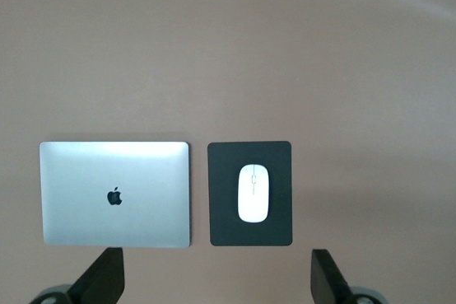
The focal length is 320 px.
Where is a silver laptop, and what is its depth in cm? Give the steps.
Pixel: (111, 194)
Edge pixels: (41, 194), (188, 194)
Span in pixels = 188 − 41 = 147 px
Real span ≈ 30.4 cm
Depth = focal length × real span / span in pixels = 320 × 30.4 / 147 = 66.2 cm
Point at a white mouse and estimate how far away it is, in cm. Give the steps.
Pixel: (253, 177)
Edge pixels: (253, 164), (253, 222)
Span in pixels = 222 − 164 = 58 px
Real span ≈ 11.5 cm
Depth = focal length × real span / span in pixels = 320 × 11.5 / 58 = 63.4 cm
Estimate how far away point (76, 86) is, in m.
0.634
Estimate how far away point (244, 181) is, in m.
0.624
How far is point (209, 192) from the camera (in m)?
0.634
